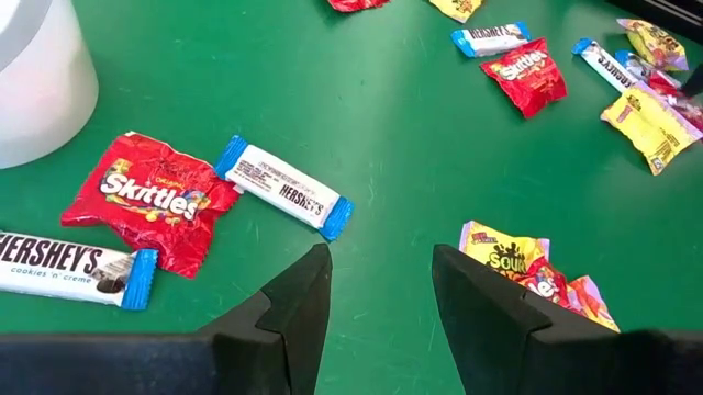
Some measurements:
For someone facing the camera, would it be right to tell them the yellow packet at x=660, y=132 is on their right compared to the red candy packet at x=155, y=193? No.
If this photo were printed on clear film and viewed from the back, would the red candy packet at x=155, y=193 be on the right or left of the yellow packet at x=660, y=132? Right.
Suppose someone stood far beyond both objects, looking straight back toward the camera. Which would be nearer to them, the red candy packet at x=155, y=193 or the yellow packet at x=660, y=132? The yellow packet.
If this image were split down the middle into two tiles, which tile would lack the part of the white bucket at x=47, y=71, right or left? Right.
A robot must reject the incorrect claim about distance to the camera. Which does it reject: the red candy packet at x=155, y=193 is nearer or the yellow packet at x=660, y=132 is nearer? The yellow packet is nearer.
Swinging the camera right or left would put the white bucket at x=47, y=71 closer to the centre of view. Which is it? Left.
